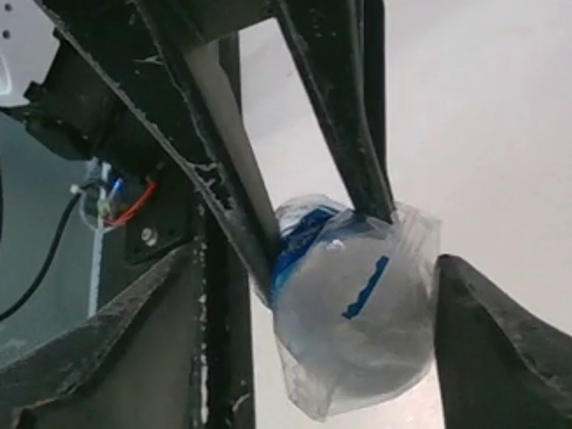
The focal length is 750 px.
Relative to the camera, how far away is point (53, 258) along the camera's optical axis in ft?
2.25

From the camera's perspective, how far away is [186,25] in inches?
6.31

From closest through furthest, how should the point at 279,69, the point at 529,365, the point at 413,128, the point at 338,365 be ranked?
the point at 529,365 → the point at 338,365 → the point at 413,128 → the point at 279,69

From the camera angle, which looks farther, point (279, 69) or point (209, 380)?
point (279, 69)

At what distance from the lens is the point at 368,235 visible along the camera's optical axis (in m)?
0.15

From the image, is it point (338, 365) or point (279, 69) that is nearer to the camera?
point (338, 365)

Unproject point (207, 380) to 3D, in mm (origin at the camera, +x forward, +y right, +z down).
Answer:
(518, -53, 112)

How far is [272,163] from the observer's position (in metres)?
0.56

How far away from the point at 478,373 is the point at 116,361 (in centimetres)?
4.7

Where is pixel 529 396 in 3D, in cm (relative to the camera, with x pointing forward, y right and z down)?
(8.1, 2.6, 2.0)

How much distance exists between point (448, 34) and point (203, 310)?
0.842ft

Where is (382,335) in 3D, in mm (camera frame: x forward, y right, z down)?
(136, 17, 22)

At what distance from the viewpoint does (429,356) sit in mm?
144

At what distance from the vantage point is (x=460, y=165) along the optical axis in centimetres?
45.0

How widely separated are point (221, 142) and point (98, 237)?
1.721 ft

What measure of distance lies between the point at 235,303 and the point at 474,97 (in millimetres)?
215

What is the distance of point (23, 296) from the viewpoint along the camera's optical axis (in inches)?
27.30

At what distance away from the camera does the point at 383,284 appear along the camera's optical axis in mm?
137

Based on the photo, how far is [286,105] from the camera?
22.64 inches

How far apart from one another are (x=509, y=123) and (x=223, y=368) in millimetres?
248

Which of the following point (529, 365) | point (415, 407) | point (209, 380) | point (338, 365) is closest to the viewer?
point (529, 365)

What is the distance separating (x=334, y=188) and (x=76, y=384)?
1.408ft

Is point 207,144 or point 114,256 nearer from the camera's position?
point 207,144
